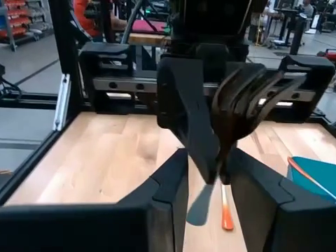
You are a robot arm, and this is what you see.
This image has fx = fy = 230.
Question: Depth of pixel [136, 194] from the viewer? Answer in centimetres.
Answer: 6.7

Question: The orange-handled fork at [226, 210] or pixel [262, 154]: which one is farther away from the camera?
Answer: pixel [262, 154]

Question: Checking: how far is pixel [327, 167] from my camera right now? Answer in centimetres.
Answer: 39.0

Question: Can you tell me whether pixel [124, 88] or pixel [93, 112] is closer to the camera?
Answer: pixel [124, 88]

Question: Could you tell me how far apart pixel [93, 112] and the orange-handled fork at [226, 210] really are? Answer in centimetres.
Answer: 47.2

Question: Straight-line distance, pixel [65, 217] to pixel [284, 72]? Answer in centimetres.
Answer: 17.7

